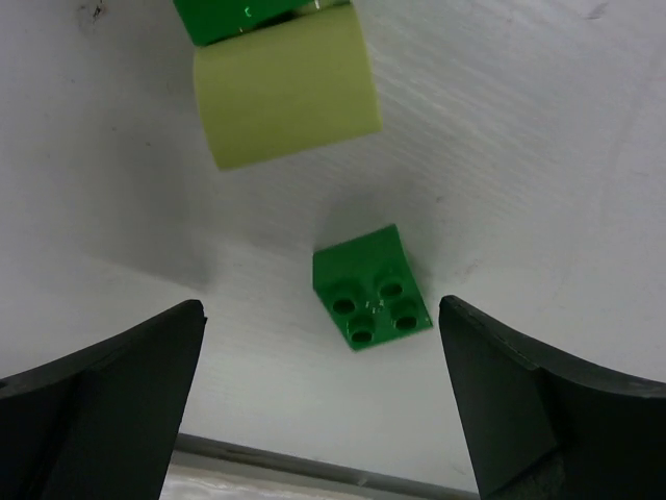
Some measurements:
Prompt: If the gripper traveled in a straight line from the camera to each object, which trip would be shorter, the pale yellow-green lego near (285, 100) or the small dark green lego near (372, 288)?
Response: The pale yellow-green lego

Prompt: Treating the image as a 2D array with row 0 at the bottom, is the small dark green lego near (372, 288) in a higher-numbered row than the pale yellow-green lego near (285, 100)?
Response: No

Prompt: Suppose someone stood far beyond both objects, looking straight back toward the camera. Which would be farther from them, the pale yellow-green lego near (285, 100) or the small dark green lego near (372, 288)?
Response: The pale yellow-green lego

